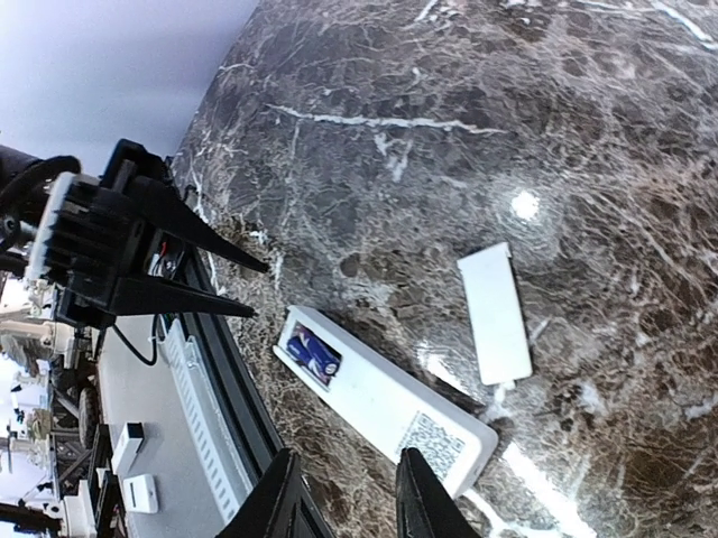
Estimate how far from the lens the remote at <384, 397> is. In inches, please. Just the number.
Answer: 6.9
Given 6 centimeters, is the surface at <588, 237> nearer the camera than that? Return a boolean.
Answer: false
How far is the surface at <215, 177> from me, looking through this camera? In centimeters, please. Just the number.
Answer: 42.9
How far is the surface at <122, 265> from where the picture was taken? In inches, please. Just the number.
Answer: 6.7
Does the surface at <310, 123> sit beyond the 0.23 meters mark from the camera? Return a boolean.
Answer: true
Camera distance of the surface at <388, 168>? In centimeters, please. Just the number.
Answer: 23.1
